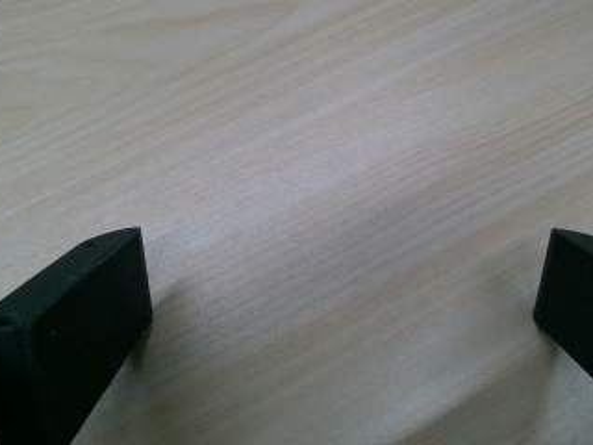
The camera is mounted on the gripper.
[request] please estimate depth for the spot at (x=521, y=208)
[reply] 5.4 in
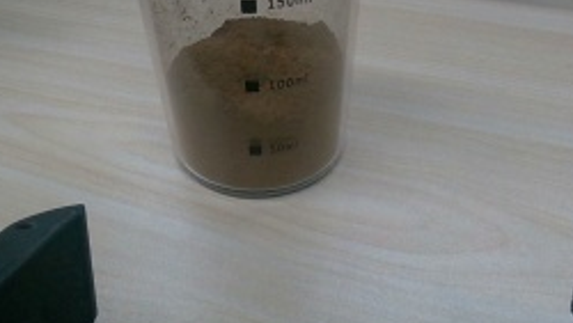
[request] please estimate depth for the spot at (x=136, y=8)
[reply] 11.9 in
